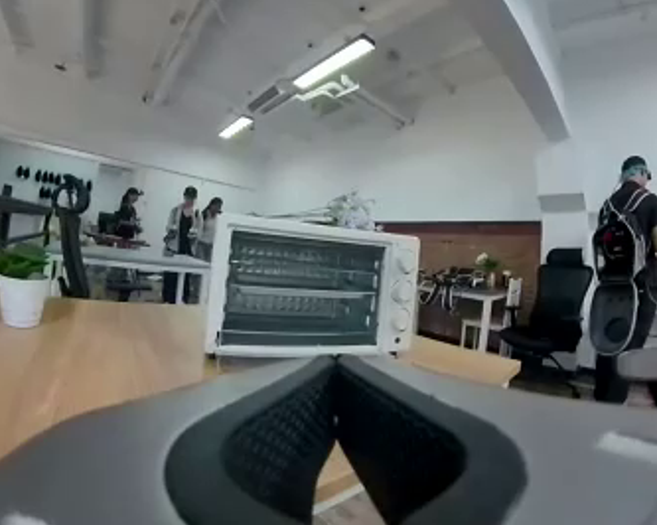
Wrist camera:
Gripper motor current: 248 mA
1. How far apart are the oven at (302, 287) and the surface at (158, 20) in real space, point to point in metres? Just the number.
4.36
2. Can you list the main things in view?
Toaster oven, potted plant, wooden table, office chair, people, ceiling lights, gripper
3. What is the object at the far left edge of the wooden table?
It is a green plant in a white pot.
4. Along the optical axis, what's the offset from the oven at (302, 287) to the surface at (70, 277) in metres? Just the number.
0.39
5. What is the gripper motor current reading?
The gripper motor current is 248 mA.
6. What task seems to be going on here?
Possibly reaching toward an appliance on a table
